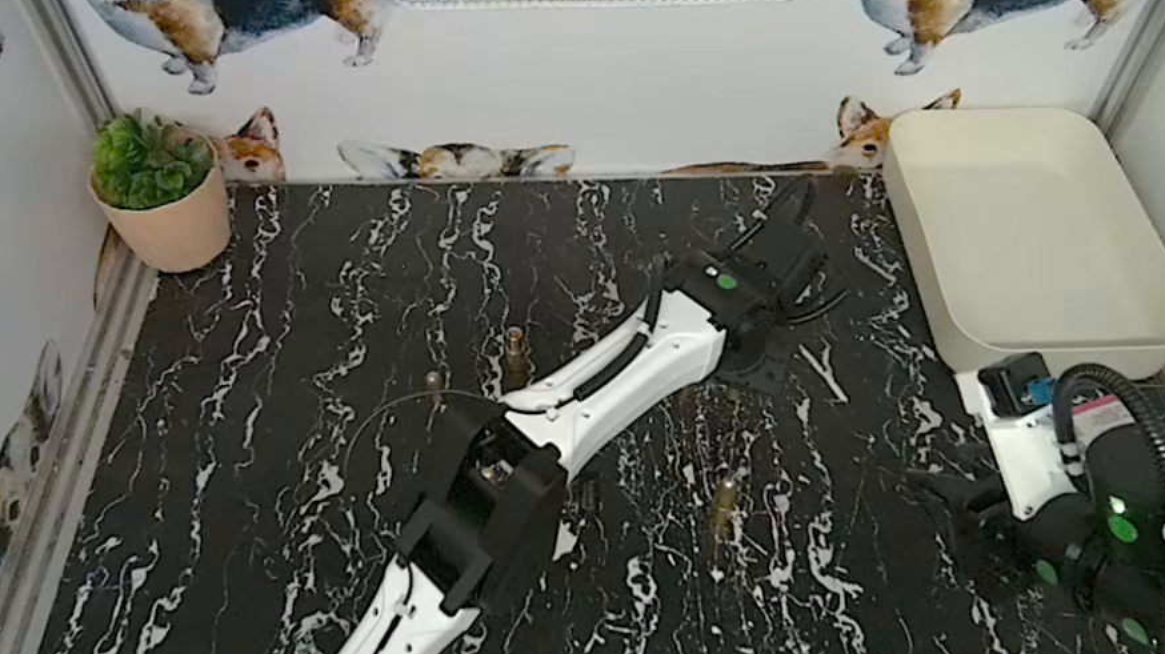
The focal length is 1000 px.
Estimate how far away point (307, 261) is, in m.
1.169
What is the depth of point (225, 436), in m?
1.018
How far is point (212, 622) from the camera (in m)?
0.893
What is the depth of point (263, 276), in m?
1.152
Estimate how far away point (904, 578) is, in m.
0.918
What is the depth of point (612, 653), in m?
0.870
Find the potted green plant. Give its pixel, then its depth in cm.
(160, 185), 105.6 cm
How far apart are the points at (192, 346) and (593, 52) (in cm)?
55.1
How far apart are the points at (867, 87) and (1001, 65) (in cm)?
15.4
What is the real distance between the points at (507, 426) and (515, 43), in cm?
61.3
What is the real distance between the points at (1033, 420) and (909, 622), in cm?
38.9
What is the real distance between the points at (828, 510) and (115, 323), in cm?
81.1
